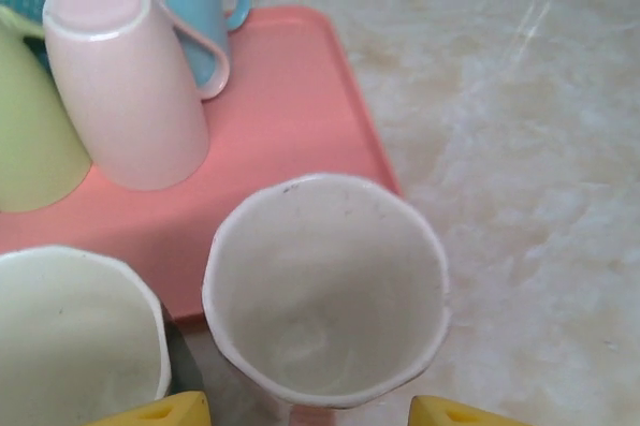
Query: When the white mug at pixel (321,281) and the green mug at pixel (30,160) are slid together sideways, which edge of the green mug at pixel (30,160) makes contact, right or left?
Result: right
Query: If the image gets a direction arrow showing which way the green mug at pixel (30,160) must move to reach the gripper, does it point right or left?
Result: right
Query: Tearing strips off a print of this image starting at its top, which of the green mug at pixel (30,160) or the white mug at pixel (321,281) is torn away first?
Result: the green mug
